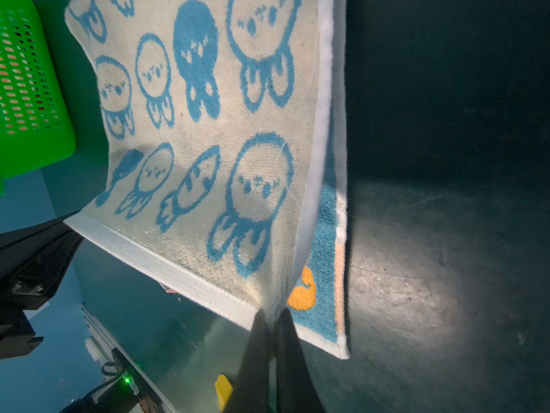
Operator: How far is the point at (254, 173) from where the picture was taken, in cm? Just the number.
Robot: 13.8
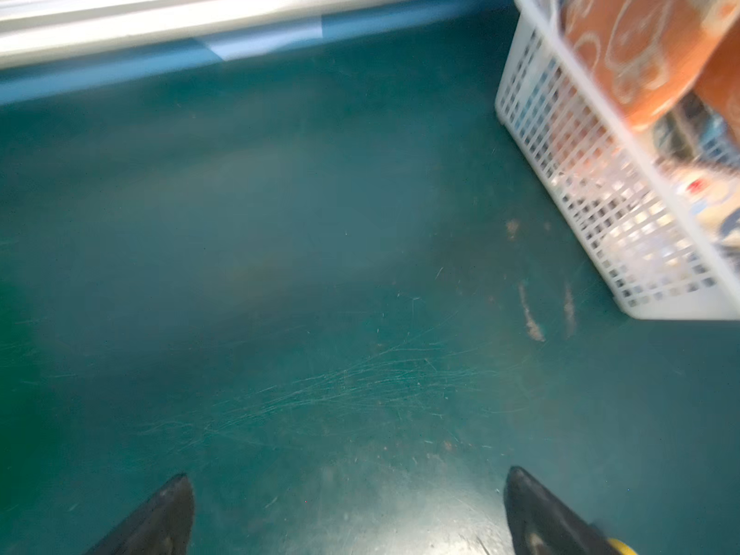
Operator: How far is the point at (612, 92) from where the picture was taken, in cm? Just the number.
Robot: 28.8
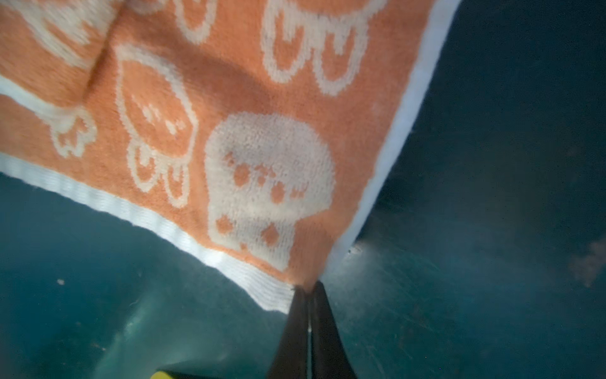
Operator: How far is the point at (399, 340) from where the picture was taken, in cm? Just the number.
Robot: 11.9
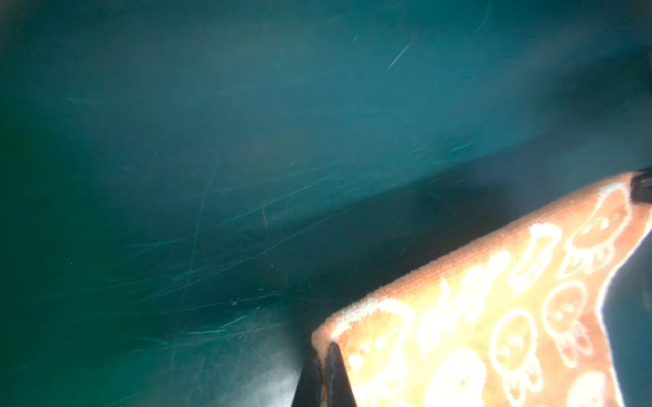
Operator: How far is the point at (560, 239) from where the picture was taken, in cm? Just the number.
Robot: 14.0
